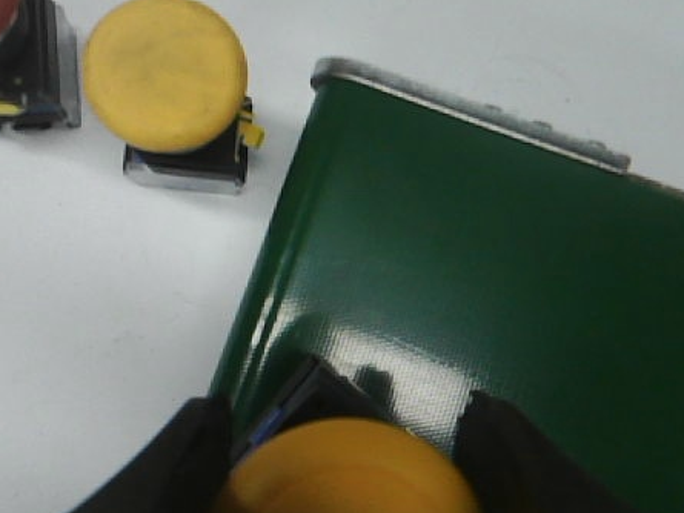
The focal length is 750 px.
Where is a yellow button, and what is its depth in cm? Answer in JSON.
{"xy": [165, 59], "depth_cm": 17.6}
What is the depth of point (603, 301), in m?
0.185
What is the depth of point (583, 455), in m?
0.181
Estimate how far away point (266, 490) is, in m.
0.107
